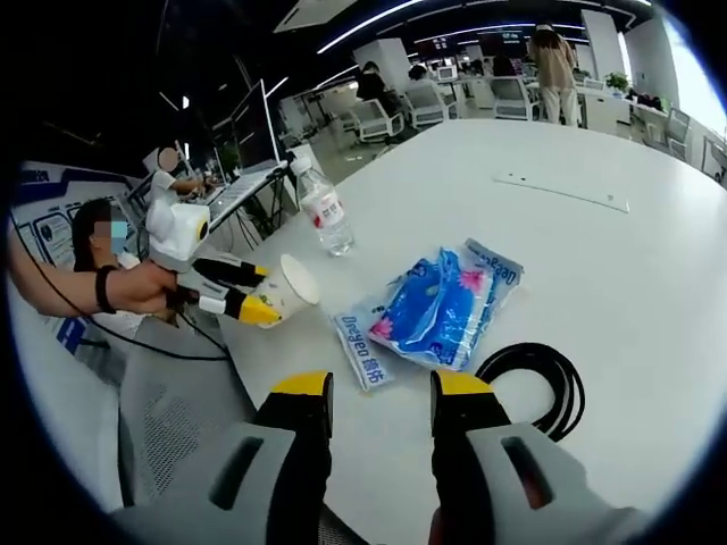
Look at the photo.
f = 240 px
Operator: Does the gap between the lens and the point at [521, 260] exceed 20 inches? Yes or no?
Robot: no
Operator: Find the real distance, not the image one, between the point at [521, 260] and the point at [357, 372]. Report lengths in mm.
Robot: around 240 millimeters
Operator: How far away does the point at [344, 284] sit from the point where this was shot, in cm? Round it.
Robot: around 35 centimeters
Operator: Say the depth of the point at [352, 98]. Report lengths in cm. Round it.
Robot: around 445 centimeters
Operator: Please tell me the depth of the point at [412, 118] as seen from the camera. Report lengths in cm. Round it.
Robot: around 263 centimeters
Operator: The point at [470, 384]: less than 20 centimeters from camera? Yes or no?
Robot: yes
